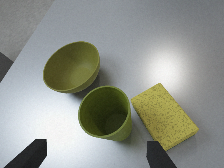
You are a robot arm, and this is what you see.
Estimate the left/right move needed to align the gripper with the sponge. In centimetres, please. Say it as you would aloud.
Right by eleven centimetres.

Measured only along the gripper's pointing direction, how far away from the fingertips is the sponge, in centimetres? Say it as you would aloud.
Fifteen centimetres.

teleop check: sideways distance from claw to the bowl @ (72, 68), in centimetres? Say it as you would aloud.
Left by ten centimetres.

